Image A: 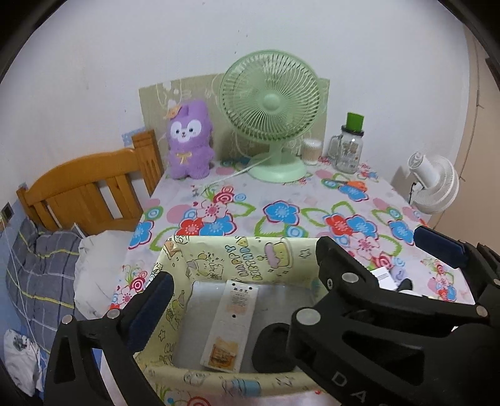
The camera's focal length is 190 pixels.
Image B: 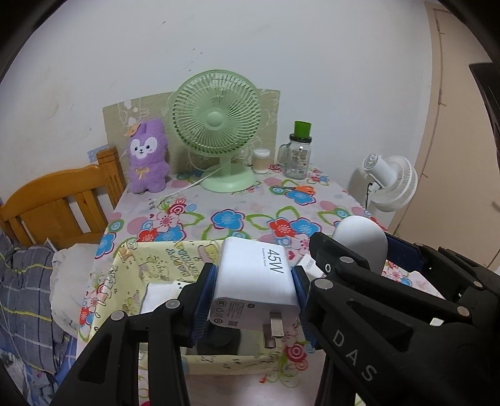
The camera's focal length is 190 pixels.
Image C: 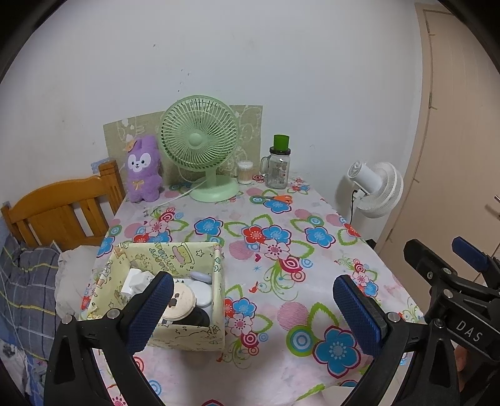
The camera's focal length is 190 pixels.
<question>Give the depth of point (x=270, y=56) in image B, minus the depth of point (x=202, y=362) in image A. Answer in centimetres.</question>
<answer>29.6 centimetres</answer>
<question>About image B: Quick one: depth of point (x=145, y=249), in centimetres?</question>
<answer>22.9 centimetres</answer>
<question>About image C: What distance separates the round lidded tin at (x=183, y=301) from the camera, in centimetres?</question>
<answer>27.2 centimetres</answer>
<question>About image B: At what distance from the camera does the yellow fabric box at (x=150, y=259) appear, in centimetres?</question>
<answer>23.9 centimetres</answer>
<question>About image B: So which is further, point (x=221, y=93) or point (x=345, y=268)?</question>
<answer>point (x=221, y=93)</answer>
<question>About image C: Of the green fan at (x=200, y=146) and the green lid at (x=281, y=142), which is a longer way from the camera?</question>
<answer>the green lid</answer>
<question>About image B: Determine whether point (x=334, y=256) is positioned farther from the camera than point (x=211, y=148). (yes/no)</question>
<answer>no</answer>
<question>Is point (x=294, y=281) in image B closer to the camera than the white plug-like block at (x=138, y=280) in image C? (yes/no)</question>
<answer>yes</answer>
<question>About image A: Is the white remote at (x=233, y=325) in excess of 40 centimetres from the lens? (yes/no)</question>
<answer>no</answer>
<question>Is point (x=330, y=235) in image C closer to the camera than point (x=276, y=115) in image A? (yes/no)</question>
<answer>no</answer>
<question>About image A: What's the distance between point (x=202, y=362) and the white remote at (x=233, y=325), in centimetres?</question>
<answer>5.9 centimetres</answer>
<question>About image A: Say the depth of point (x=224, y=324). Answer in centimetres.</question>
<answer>19.7 centimetres</answer>
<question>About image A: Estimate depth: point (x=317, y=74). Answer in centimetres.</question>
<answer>44.7 centimetres</answer>
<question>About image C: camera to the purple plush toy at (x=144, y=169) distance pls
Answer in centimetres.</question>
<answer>53.8 centimetres</answer>
